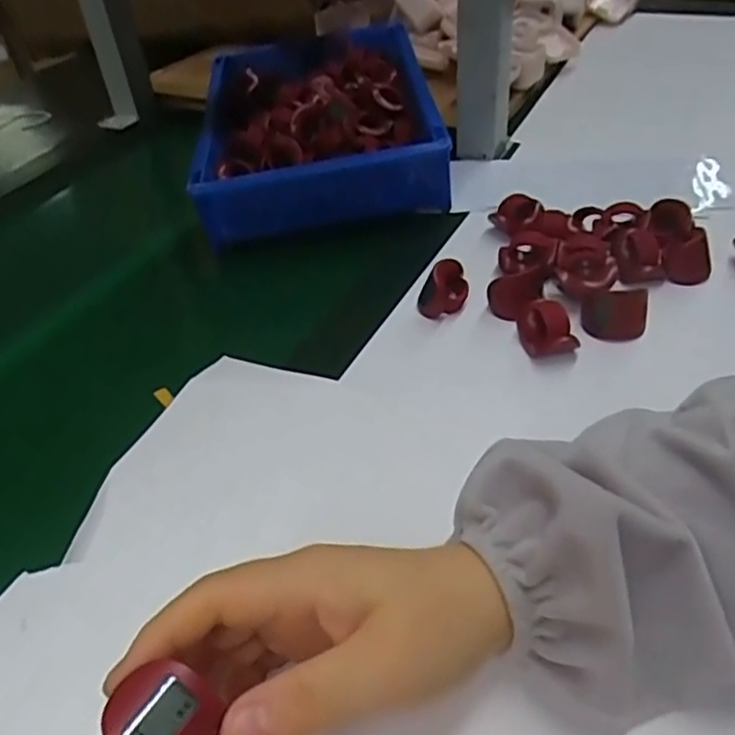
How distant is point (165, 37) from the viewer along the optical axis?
105.3 cm

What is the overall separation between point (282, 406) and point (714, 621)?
26.7 centimetres

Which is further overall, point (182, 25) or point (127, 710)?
point (182, 25)

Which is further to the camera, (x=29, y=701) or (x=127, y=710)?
(x=29, y=701)

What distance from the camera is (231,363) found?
1.409 feet

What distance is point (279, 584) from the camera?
0.226 metres

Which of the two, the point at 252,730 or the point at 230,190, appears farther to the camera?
the point at 230,190

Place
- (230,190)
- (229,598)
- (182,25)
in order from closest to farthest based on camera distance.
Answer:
(229,598) → (230,190) → (182,25)

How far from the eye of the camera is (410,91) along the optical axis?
627mm

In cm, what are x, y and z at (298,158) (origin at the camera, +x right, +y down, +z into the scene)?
(-5.7, -17.5, 55.9)

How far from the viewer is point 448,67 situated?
2.571 feet

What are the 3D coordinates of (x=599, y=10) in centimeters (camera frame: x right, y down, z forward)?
(34.4, -52.8, 99.7)

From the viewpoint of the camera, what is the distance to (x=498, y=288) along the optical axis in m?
0.445

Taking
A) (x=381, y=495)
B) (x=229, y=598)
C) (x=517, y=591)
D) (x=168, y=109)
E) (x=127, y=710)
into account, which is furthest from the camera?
(x=168, y=109)

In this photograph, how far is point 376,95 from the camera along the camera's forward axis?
632 mm

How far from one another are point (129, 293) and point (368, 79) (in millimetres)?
594

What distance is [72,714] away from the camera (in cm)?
54.5

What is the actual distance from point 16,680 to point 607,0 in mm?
1087

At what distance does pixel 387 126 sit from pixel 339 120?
0.044 m

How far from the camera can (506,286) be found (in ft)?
1.448

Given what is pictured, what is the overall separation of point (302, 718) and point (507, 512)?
110mm

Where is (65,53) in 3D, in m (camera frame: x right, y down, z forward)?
(-0.552, -0.573, 1.223)

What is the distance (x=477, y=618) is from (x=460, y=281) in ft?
0.900
